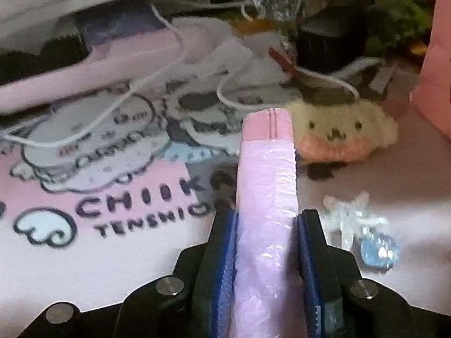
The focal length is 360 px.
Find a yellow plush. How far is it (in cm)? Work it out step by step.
Location: (343, 131)
Edge pixels: (341, 104), (343, 161)
Apparent span = sqrt((343 - 341)**2 + (161 - 104)**2) = 57 px
True span ~ 3.2 cm
Depth = focal length * true span / apparent span = 360 * 3.2 / 57 = 20.2 cm
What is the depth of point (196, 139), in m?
0.220
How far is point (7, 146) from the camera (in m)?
0.203
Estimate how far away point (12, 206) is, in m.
0.163
